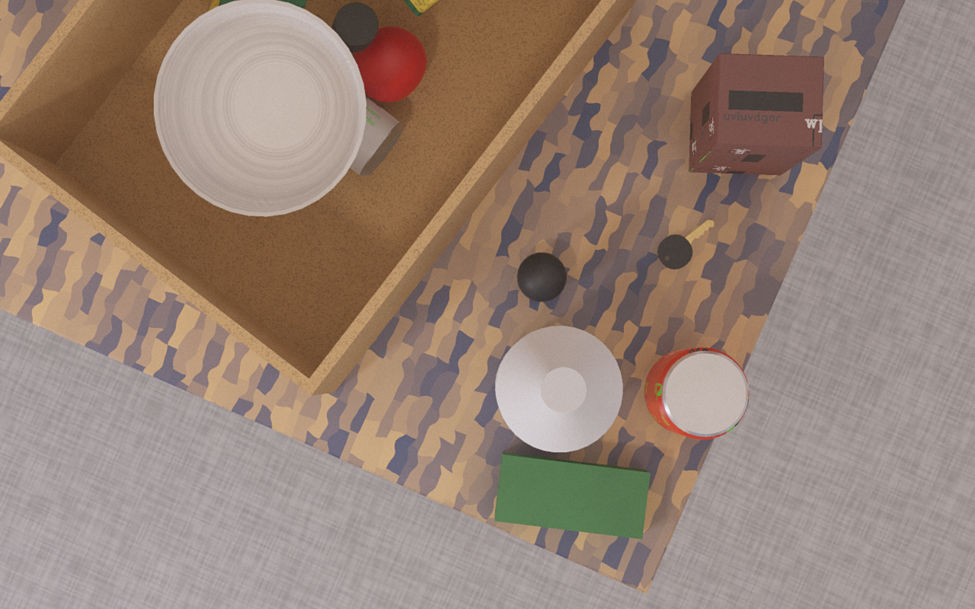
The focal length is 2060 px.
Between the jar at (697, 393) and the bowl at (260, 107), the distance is 39 centimetres.
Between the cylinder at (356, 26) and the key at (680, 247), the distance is 32 centimetres.
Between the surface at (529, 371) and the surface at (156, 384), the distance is 101 centimetres.
